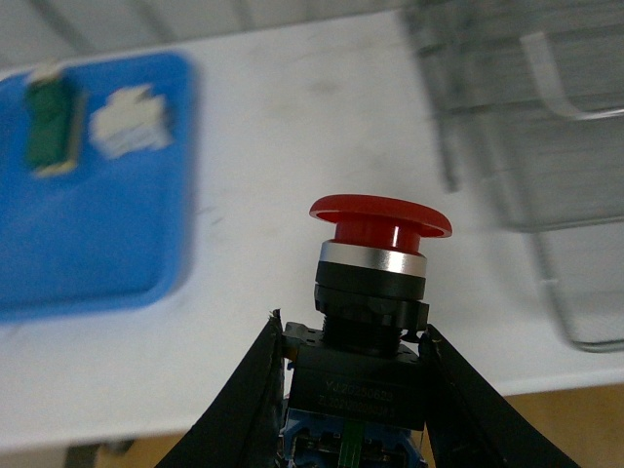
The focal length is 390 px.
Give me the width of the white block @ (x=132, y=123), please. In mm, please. 79 mm
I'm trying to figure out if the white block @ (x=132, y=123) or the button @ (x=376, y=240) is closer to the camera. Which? the button
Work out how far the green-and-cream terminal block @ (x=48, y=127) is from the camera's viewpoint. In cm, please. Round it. 44 cm
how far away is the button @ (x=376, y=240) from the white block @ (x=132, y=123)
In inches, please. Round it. 16 in
